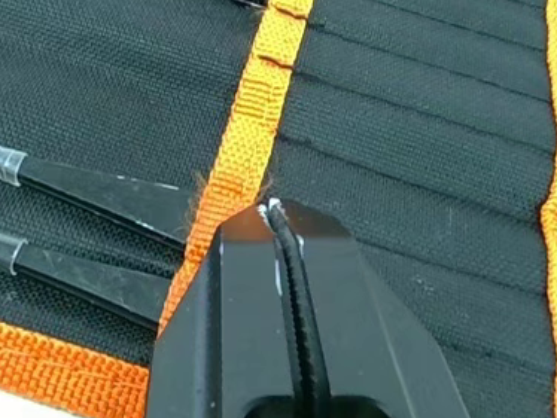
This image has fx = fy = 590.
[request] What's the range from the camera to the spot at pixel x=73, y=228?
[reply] It's about 4.3 in away.
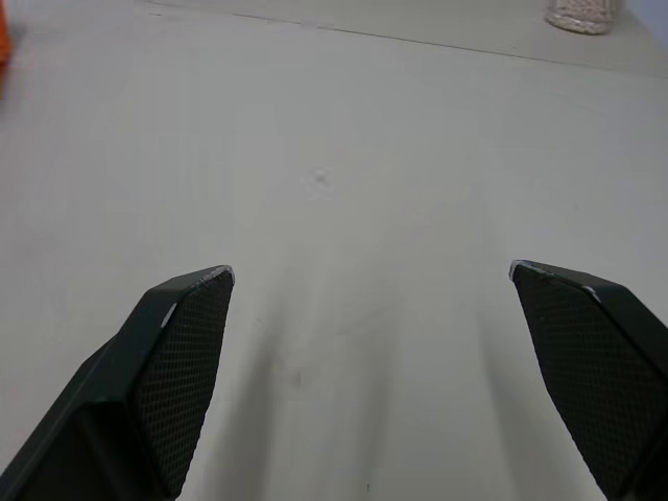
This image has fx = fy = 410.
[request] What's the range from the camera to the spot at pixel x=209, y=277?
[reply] It's about 3.6 in away.
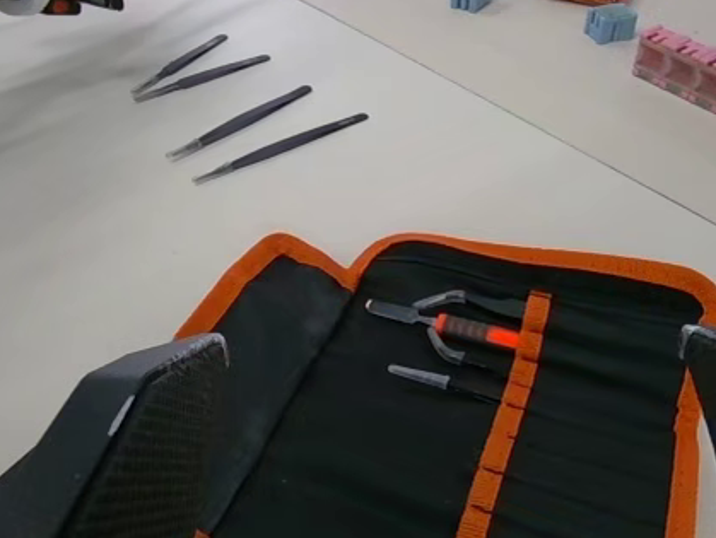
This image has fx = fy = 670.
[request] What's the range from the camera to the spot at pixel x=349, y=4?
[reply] It's about 22.6 in away.
